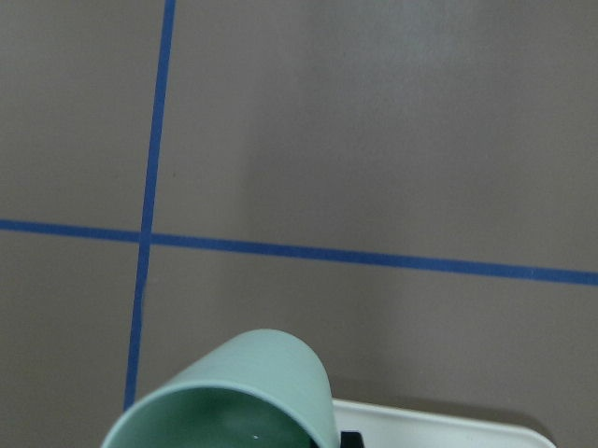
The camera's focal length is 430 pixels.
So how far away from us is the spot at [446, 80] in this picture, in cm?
33.5 centimetres.
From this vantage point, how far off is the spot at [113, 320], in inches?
14.7 inches.
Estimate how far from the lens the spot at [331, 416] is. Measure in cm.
14.1 centimetres.
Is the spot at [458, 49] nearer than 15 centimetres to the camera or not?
No.
